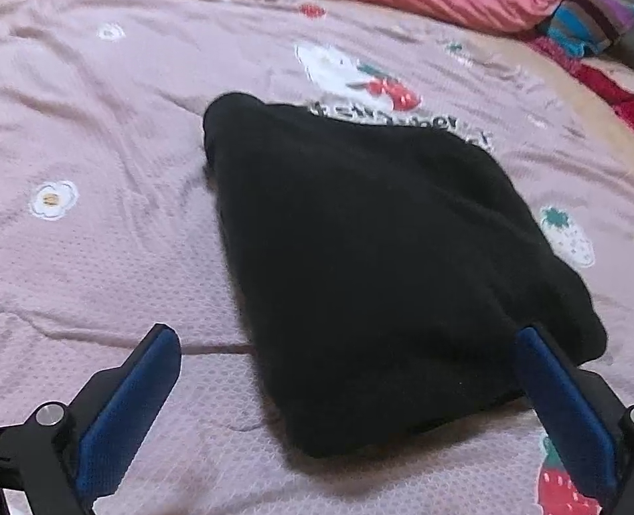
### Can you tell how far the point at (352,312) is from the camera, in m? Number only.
0.161

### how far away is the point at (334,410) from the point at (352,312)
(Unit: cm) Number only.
3.9

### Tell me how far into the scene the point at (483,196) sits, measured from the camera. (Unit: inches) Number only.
10.4

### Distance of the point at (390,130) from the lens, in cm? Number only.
29.8

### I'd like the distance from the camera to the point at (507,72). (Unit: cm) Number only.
65.1

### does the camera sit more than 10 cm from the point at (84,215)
Yes.

